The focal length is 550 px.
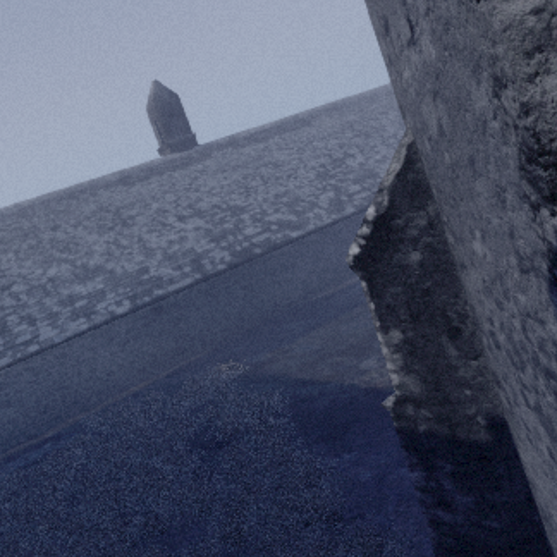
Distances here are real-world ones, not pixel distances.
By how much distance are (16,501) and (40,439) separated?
17.9ft

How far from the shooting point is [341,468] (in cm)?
1029

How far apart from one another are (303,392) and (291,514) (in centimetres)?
606

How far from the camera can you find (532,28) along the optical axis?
106 inches

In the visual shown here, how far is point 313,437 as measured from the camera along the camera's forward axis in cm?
1185

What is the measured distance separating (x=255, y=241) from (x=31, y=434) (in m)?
12.5

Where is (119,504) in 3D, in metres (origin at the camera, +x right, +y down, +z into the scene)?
(-3.28, 4.65, 10.70)

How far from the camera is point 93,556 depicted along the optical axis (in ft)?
29.6

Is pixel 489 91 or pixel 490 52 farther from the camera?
pixel 489 91

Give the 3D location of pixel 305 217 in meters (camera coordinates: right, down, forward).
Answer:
(1.01, -2.84, 26.96)

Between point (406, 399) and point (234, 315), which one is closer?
point (406, 399)

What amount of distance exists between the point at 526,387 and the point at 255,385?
12.1 m

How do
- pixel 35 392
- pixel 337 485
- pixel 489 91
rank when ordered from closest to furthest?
pixel 489 91 < pixel 337 485 < pixel 35 392

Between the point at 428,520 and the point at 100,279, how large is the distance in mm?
17602

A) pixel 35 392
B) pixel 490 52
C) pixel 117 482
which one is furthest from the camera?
pixel 35 392

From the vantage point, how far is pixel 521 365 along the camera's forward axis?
4.66m

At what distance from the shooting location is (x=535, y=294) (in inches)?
145

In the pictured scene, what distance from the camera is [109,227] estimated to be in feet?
80.3

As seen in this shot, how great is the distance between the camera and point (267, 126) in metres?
33.4

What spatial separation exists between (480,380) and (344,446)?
5.41 meters

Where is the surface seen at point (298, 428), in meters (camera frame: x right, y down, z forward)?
(0.35, 3.38, 12.50)

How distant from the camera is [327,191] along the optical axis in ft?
94.7

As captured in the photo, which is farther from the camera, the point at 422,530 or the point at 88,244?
the point at 88,244
